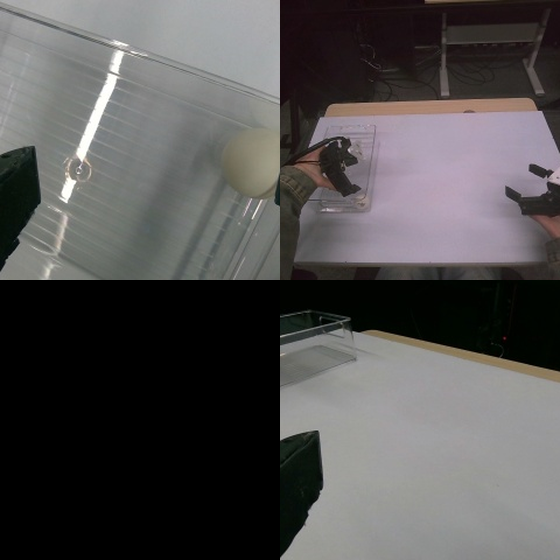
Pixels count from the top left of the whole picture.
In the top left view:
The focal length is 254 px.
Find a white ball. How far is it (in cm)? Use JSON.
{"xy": [253, 161], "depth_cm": 13.2}
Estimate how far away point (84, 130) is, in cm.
19.7
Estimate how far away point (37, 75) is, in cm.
20.4
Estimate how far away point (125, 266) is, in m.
0.196
